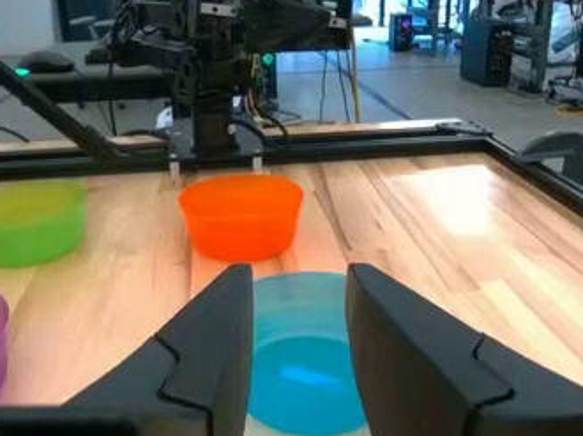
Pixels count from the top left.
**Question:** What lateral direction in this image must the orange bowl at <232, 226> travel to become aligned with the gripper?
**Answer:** right

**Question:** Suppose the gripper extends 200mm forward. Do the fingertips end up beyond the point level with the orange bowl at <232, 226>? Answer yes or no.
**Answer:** No.

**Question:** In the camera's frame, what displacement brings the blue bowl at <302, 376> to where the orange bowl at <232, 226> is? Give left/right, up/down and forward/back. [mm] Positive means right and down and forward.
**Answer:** -49, -82, 152

